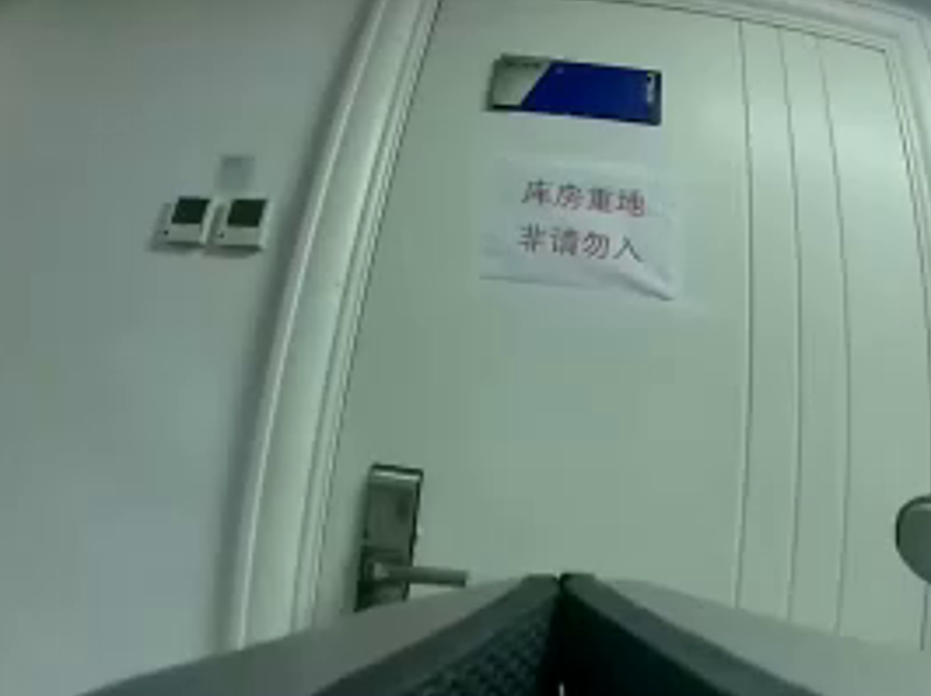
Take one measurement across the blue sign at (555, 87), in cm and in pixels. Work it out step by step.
Actual size ≈ 28.4 cm
Edge pixels: (492, 81), (659, 98)
Size in the image = √((659 - 492)² + (98 - 81)²) = 168 px
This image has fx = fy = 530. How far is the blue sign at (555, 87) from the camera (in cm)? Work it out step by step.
Depth = focal length × actual size / size in the image = 530 × 28.4 / 168 = 89.6 cm
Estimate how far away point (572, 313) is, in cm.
74.0
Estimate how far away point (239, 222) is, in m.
0.767
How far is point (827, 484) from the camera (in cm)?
67.3
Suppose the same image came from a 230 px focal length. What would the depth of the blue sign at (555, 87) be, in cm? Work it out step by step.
Depth = focal length × actual size / size in the image = 230 × 28.4 / 168 = 38.9 cm
